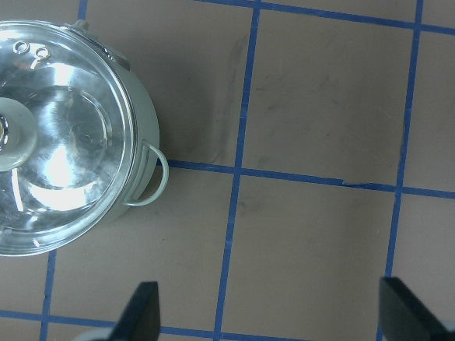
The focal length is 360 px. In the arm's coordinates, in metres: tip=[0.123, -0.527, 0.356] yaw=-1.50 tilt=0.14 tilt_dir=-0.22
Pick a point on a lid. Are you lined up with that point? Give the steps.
Lid: pixel (61, 127)
Where the gripper would land: (239, 204)
Gap right in the image ≈ -0.221 m
Gap up in the image ≈ 0.107 m
Image right, in the arm's axes = (cos(yaw), sin(yaw)) = (cos(-1.50), sin(-1.50)) = (0.071, -0.997)
Image up, in the arm's axes = (-sin(yaw), cos(yaw)) = (0.997, 0.071)
Move = gap right × image right + gap up × image up = -0.221 × (0.071, -0.997) + 0.107 × (0.997, 0.071) = (0.091, 0.228) m
Target = tip + move = (0.123, -0.527) + (0.091, 0.228) = (0.214, -0.299) m
Length of the move = √(0.091² + 0.228²) = 0.245 m
Lined up (within 0.02 m)? 0.245 ≥ 0.02, so no
